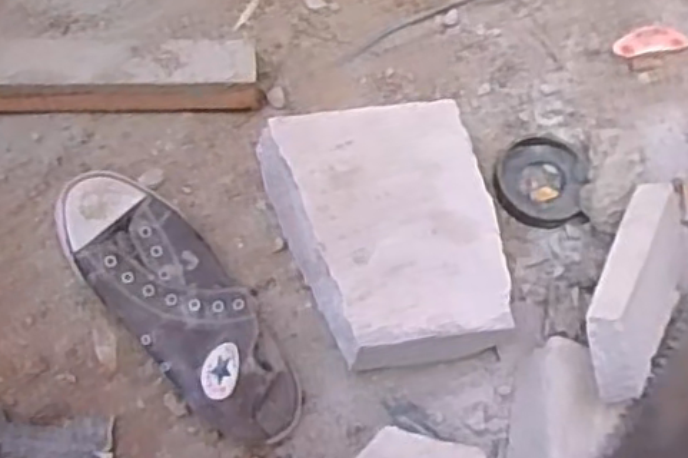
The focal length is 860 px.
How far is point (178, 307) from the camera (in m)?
0.652
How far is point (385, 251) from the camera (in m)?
0.660
